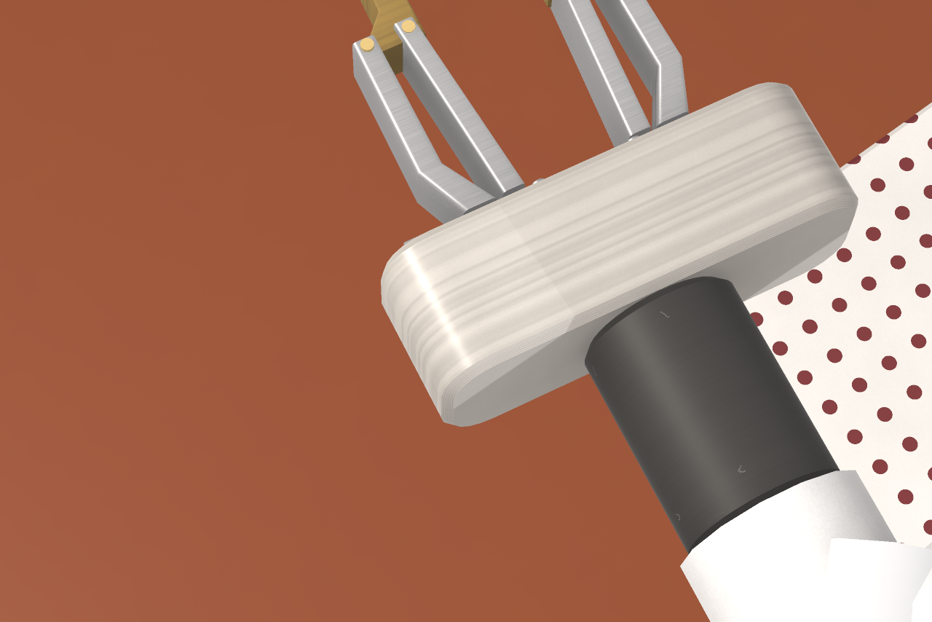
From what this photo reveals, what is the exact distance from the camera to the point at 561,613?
189.6 cm

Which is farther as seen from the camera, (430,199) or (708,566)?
(430,199)

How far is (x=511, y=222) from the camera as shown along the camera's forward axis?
2.710ft

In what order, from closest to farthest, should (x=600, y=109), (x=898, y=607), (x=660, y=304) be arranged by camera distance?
1. (x=898, y=607)
2. (x=660, y=304)
3. (x=600, y=109)

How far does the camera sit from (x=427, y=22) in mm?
2063

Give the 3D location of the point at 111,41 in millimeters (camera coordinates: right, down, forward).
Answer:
(-274, -209, 2054)

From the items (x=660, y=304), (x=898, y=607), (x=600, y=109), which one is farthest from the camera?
(x=600, y=109)

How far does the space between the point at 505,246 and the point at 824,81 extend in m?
1.26

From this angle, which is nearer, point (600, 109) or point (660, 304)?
point (660, 304)

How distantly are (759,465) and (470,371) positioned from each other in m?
0.09

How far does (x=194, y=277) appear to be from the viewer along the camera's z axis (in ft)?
6.51

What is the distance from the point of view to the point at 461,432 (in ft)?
6.38

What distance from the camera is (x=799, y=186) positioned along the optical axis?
2.730ft

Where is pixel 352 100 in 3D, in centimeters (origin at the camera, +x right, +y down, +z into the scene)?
(-8.8, -16.1, 203.8)

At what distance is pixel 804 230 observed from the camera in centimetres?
83.8

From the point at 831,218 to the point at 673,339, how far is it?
7.0 centimetres

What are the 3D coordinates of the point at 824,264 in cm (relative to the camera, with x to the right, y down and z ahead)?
(13.3, -1.7, 98.2)

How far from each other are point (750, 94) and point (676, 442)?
0.386ft

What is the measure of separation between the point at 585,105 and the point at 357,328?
252 mm

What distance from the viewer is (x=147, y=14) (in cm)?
206.3

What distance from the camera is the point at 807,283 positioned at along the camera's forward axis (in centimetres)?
97.9

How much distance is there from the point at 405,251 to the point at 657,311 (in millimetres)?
80
